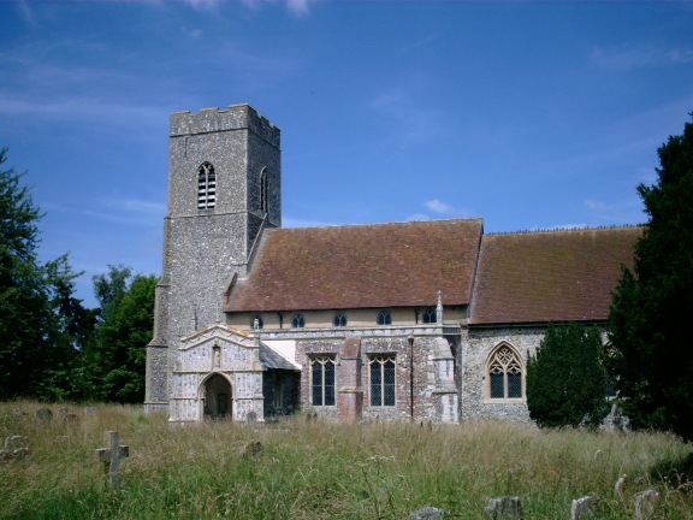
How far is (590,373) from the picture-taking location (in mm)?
24651

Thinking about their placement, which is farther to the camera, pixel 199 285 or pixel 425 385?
pixel 199 285

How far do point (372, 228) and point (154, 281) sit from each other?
2157 centimetres

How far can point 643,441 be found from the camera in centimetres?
1672

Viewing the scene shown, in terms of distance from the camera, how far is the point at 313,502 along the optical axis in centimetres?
964

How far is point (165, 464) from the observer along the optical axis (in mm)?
11437

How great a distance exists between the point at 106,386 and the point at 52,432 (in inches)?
1352

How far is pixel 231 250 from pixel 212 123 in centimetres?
637

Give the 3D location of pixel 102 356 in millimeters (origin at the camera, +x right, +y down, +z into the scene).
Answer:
(-15947, 6340, 48610)

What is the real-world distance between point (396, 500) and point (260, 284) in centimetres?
2317

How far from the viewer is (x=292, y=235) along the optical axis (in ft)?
114

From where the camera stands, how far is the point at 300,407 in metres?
28.5

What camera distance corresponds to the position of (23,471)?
10802mm

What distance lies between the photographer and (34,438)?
43.7ft

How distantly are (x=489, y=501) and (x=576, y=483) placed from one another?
2.75 m

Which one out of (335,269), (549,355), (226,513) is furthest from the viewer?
(335,269)

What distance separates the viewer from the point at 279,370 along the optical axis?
90.6 feet

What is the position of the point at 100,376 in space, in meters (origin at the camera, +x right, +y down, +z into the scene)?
(-16.07, 7.59, 48.51)

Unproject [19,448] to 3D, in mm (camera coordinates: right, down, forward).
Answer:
(-5301, 3056, 12039)

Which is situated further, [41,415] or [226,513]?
[41,415]

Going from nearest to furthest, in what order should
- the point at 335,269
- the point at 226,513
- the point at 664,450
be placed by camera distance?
the point at 226,513 < the point at 664,450 < the point at 335,269

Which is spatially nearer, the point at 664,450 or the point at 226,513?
the point at 226,513

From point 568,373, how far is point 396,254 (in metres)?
9.81
